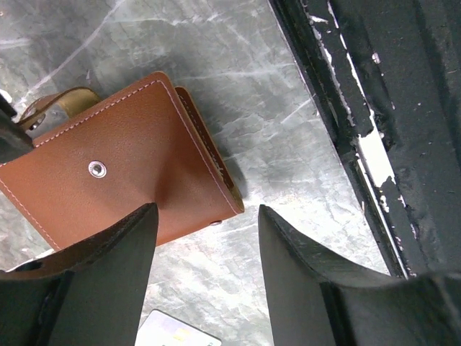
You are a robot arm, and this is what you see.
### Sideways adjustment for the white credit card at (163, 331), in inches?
1.3 in to the left

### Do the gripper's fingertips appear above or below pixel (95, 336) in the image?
above

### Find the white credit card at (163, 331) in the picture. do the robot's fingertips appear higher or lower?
higher

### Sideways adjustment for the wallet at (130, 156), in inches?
1.4 in to the left

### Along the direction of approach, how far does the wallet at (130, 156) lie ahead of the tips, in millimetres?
15 mm

